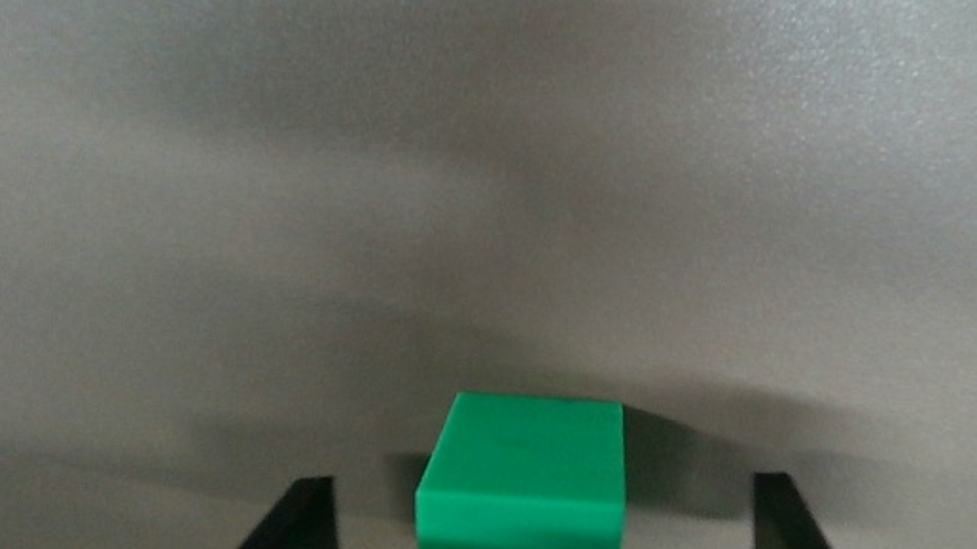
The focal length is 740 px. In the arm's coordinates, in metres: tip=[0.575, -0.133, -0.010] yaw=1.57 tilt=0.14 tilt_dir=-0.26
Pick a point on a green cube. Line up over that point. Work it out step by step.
Green cube: pixel (523, 485)
Going straight down, the gripper lands at: (545, 489)
Offset right in the image ~ 0.000 m
Offset up in the image ~ 0.024 m
Image right, in the arm's axes = (cos(yaw), sin(yaw)) = (cos(1.57), sin(1.57)) = (0.001, 1.000)
Image up, in the arm's axes = (-sin(yaw), cos(yaw)) = (-1.000, 0.001)
Move = offset right * image right + offset up * image up = 0.000 * (0.001, 1.000) + 0.024 * (-1.000, 0.001) = (-0.024, 0.000) m
New position = tip + move = (0.575, -0.133) + (-0.024, 0.000) = (0.551, -0.133) m
Distance to move = sqrt((-0.024)**2 + 0.000**2) = 0.024 m
Already lined up (within 0.02 m)? 0.024 >= 0.02, so no
